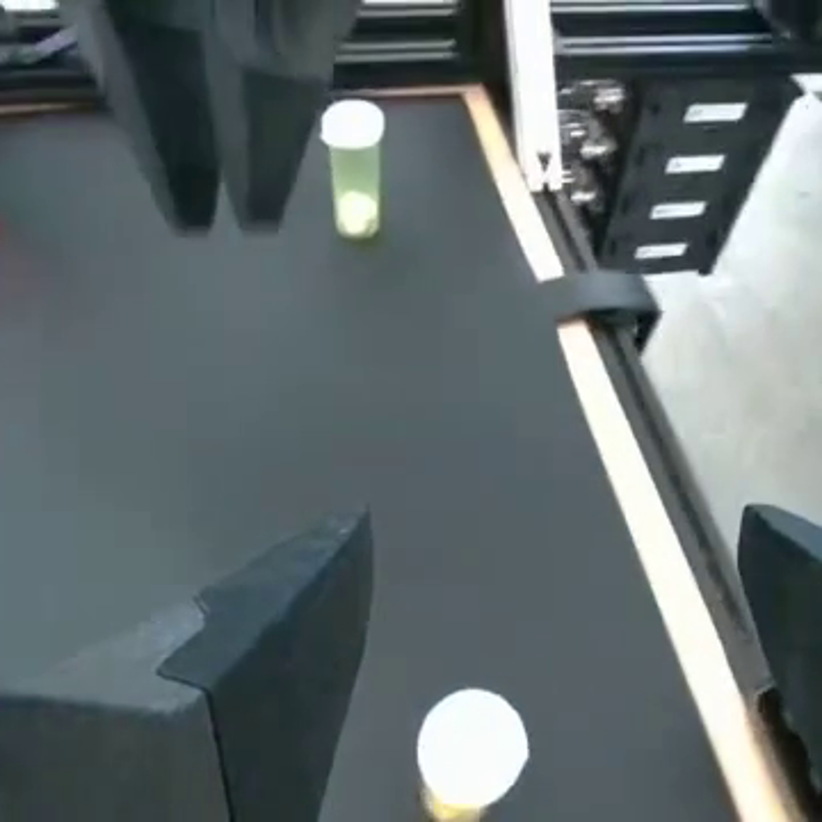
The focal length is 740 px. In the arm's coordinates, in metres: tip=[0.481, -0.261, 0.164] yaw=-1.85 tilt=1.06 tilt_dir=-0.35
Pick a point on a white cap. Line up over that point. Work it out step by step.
White cap: at (473, 738)
Going straight down, the gripper lands at: (476, 754)
Gap right in the image: about -0.001 m
Gap up in the image: about 0.004 m
Image right, in the arm's axes = (cos(yaw), sin(yaw)) = (cos(-1.85), sin(-1.85)) = (-0.276, -0.961)
Image up, in the arm's axes = (-sin(yaw), cos(yaw)) = (0.961, -0.276)
Move = gap right * image right + gap up * image up = -0.001 * (-0.276, -0.961) + 0.004 * (0.961, -0.276) = (0.004, 0.000) m
Goal = tip + move = (0.481, -0.261) + (0.004, 0.000) = (0.485, -0.261) m
Distance to move = sqrt(0.004^2 + 0.000^2) = 0.004 m
Lined up already (within 0.02 m)? 0.004 < 0.02, so yes
